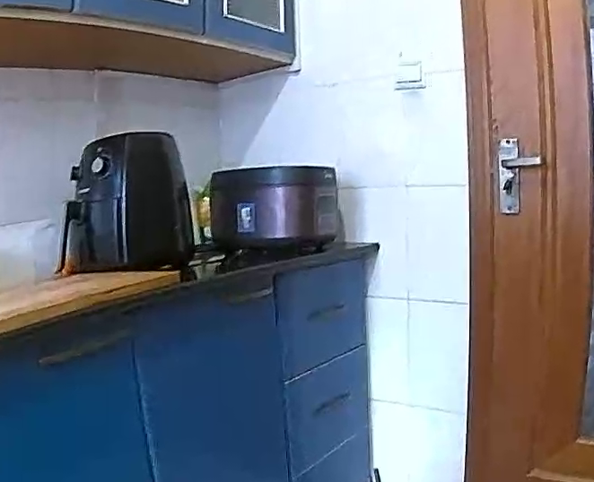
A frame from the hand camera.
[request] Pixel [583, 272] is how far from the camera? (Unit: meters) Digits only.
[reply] 1.14
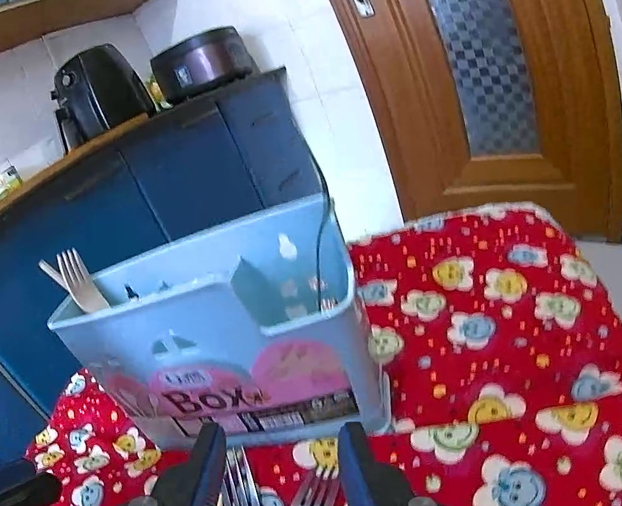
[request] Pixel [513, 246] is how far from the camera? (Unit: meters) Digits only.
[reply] 0.34
